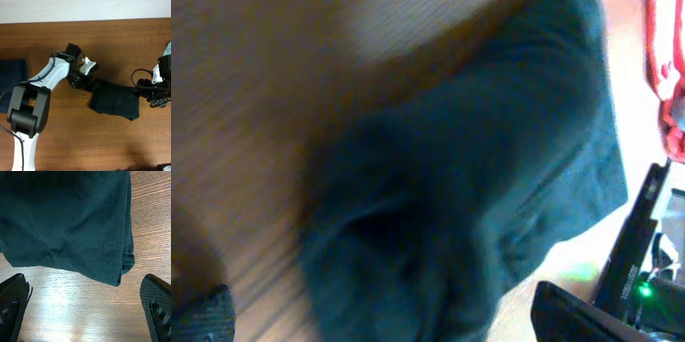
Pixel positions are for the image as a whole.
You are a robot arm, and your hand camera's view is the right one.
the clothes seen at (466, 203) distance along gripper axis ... 1.3 inches
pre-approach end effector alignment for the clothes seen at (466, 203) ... 1.2 inches right and 0.5 inches up
